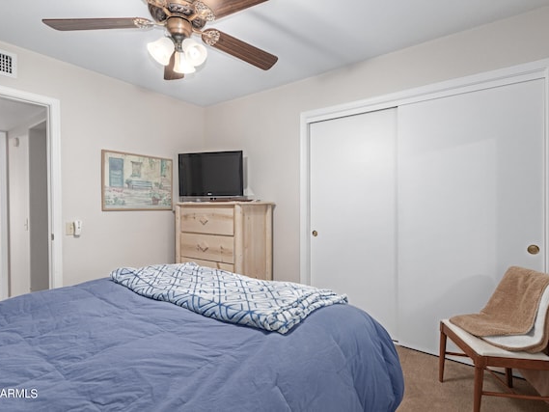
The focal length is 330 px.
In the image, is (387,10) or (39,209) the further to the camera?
(39,209)

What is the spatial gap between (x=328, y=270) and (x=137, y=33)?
250cm

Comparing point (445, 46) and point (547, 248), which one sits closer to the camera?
point (547, 248)

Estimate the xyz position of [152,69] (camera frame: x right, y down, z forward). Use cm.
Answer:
(-111, -124, 301)

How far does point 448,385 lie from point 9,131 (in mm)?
5414

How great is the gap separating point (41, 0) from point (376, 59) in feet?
7.90

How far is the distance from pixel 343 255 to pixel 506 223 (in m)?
1.28

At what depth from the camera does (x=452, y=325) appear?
2040mm

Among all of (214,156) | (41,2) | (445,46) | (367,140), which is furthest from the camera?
(214,156)

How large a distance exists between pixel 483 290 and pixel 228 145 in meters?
2.88

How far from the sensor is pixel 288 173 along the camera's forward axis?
3340mm

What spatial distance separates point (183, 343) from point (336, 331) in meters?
0.56

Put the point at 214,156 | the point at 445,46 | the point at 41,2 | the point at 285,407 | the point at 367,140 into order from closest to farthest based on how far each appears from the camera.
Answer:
the point at 285,407, the point at 41,2, the point at 445,46, the point at 367,140, the point at 214,156

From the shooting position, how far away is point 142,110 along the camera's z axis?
343 cm

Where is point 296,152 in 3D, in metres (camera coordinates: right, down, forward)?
(0.22, -0.53, 3.28)

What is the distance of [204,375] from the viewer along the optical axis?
0.91 metres

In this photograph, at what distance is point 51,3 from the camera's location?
6.67 ft

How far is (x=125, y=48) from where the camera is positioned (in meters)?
2.60

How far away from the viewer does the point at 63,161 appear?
9.27 ft

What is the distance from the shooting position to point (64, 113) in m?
2.84

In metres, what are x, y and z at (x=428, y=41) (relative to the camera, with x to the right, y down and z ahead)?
(1.19, -1.26, 2.52)

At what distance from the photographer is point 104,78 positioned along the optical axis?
3.11m
